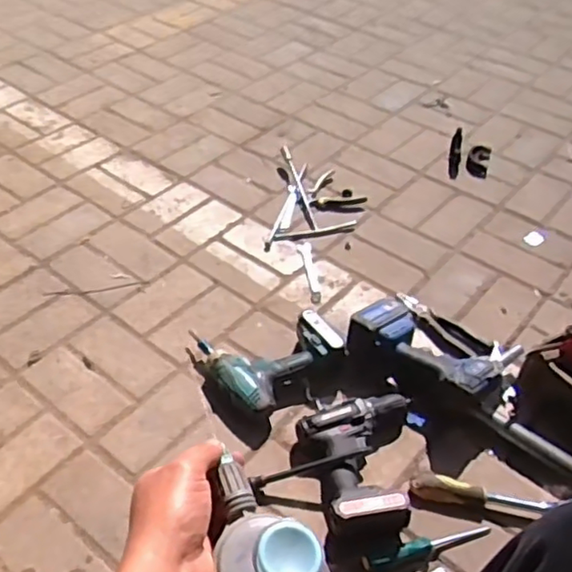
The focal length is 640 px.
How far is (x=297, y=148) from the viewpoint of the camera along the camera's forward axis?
5.047ft

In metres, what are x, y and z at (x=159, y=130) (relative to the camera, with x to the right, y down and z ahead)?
(-0.311, -0.383, 1.576)

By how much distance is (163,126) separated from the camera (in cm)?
159.3

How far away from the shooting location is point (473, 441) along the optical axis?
38.98 inches

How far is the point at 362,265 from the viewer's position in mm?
1271

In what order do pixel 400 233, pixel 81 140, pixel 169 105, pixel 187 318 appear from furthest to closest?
pixel 169 105 > pixel 81 140 > pixel 400 233 > pixel 187 318

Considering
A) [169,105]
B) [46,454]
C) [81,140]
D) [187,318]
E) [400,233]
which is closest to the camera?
[46,454]

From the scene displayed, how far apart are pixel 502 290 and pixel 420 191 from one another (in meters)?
0.324

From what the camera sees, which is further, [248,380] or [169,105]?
[169,105]

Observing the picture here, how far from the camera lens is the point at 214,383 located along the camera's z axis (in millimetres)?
1027

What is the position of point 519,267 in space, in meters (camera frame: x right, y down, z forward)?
(0.445, -0.035, 1.256)

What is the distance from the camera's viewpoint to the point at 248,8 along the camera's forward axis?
6.864 feet

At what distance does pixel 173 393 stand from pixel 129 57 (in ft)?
3.844

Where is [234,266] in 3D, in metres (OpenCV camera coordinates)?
(-0.102, -0.038, 1.259)

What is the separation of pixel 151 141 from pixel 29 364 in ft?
2.284

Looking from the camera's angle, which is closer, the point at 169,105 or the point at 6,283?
the point at 6,283

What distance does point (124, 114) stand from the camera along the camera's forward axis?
161.8 cm

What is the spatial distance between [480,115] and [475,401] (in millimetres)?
920

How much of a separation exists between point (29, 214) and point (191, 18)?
41.12 inches

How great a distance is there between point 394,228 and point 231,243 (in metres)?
0.338

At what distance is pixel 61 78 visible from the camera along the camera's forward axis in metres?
1.729

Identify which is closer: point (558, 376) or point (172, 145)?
point (558, 376)

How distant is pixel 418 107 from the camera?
1.695 m
